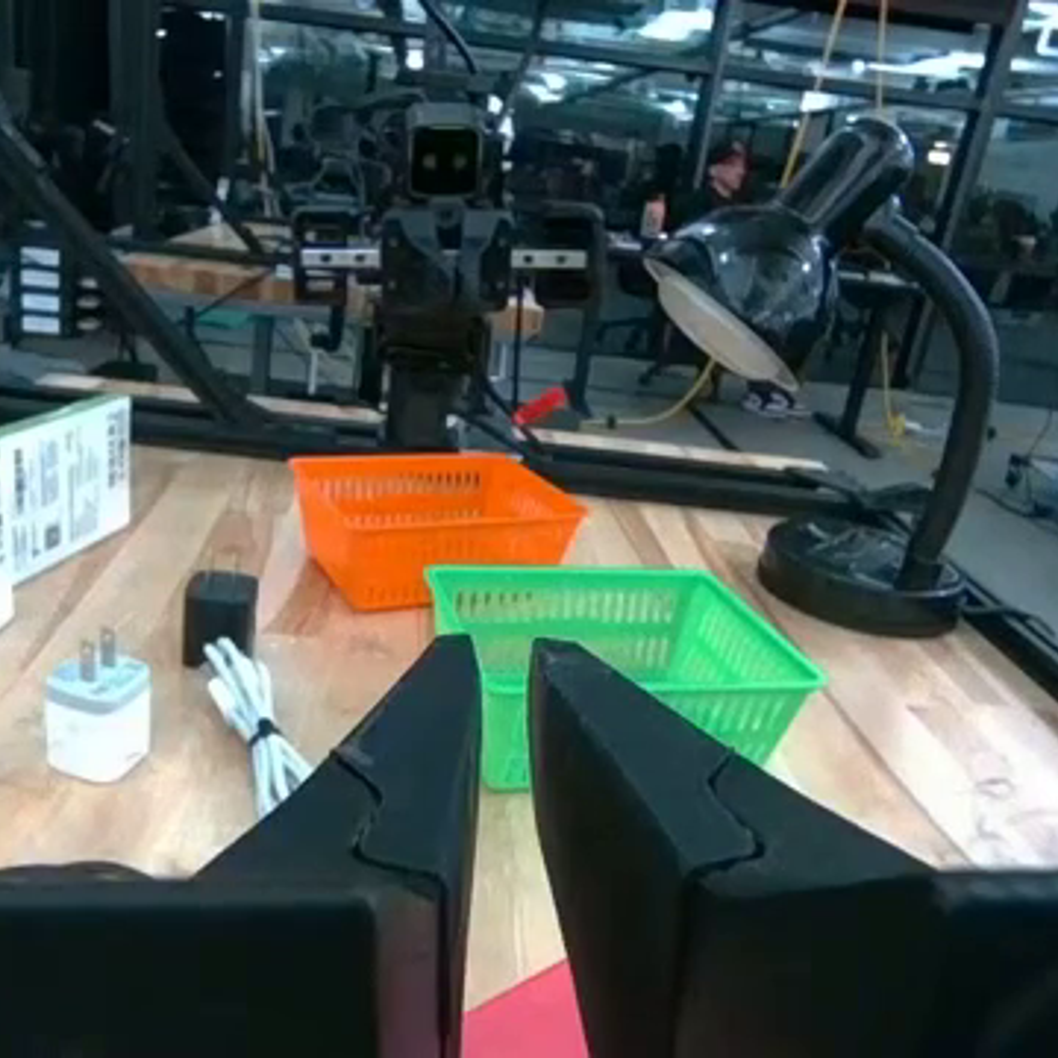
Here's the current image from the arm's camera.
Tell me how far it is between the black adapter-like block @ (221,592) and the orange basket @ (430,498). I need it in inches. Just the number. 8
Say the depth of the white charger block @ (98,724). I need it in inches. Just the number. 14
Exceeds 2 in in width: the white charger block @ (98,724)? Yes or no? no
